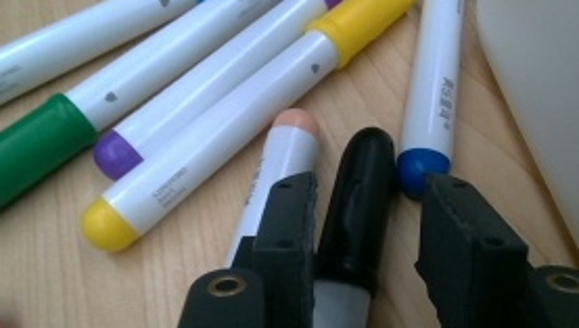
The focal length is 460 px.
the purple marker near (243, 47) depth value: 0.145 metres
direct distance the surface at (557, 42)–the purple marker near (243, 47): 0.088 metres
the peach-capped marker near (285, 136) vs the surface at (557, 42) nearer camera: the surface at (557, 42)
the yellow marker near (253, 101) distance from lens: 0.134 metres
the surface at (310, 61) camera depth: 0.141 metres
the light blue marker near (113, 15) camera distance: 0.159 metres
the green marker near (86, 105) to the dark blue marker near (435, 61) dist: 0.105 metres
